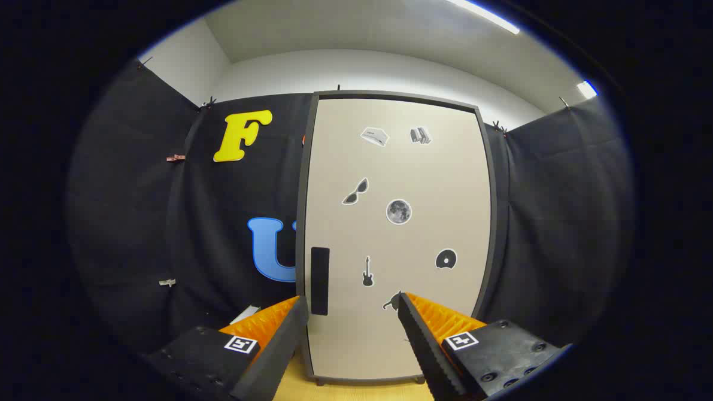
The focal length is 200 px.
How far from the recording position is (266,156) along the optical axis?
0.792 metres

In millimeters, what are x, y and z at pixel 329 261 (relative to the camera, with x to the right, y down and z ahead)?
(-46, 118, 317)

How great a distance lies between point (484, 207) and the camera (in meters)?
0.307

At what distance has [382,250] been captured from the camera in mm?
314

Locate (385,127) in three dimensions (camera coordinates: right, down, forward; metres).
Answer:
(0.054, -0.159, 0.347)

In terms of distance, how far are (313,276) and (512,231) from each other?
1131 millimetres

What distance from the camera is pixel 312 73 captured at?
3.302 ft

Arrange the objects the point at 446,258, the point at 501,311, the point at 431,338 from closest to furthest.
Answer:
the point at 431,338
the point at 446,258
the point at 501,311

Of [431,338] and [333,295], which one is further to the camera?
[333,295]

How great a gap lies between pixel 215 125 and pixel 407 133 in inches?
40.47

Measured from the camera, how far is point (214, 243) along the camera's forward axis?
2.313ft

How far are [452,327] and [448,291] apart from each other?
10.29 inches

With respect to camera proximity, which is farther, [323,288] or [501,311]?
[501,311]

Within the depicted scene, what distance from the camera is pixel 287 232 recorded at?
74.8cm

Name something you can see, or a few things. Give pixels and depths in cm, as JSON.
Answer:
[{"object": "tall beige cabinet door", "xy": [396, 230], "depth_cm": 31.8}]

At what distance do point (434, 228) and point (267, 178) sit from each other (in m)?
0.710

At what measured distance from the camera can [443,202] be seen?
31.9cm

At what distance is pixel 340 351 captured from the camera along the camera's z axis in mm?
294
